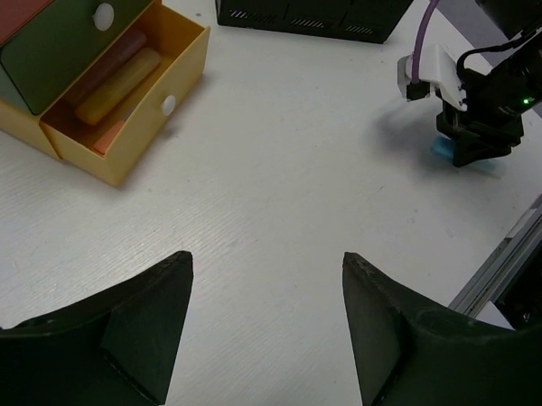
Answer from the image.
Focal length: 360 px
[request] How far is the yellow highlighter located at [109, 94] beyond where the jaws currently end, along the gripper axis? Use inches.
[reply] Estimated 9.8 in.
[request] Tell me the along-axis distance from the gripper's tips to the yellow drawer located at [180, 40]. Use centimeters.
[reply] Estimated 32.4 cm.
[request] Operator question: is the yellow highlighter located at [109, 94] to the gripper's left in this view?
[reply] yes
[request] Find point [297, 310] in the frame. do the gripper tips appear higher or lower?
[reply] The gripper tips are higher in the frame.
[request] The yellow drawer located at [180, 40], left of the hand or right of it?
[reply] Left.
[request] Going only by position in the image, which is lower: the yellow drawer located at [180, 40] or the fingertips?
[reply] In the image, the fingertips appear lower than the yellow drawer located at [180, 40].
